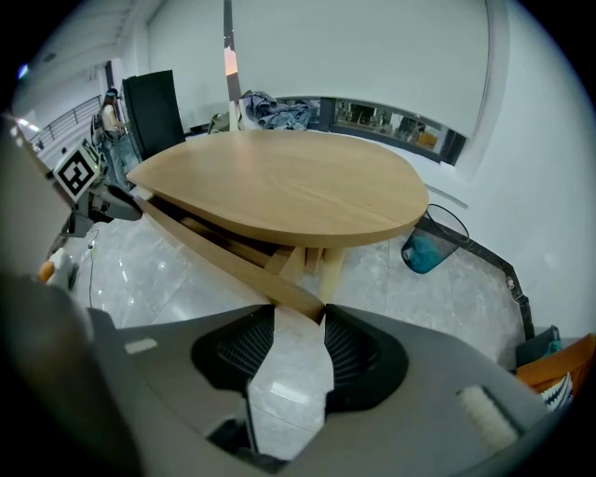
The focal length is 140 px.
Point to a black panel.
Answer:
[154,113]

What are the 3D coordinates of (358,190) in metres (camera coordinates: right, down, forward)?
(0.060, -0.048, 0.137)

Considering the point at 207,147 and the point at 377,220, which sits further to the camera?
the point at 207,147

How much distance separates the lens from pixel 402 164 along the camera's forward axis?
229 mm

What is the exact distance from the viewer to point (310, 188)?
13.5 cm

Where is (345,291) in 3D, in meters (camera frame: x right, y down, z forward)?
(0.169, 0.212, 0.504)

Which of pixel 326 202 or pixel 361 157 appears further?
pixel 361 157

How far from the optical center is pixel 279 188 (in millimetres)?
135

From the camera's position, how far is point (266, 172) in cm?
16.2

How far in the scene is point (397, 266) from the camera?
57.7cm

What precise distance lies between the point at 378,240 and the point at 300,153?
0.198 meters

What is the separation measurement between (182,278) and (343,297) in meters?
0.691

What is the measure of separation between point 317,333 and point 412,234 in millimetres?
629

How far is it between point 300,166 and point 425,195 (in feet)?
0.568

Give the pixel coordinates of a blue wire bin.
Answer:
(430, 246)

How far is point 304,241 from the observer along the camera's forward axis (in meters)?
0.100

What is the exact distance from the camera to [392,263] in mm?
591

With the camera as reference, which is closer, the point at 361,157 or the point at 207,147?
the point at 361,157

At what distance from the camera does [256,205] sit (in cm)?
11.5
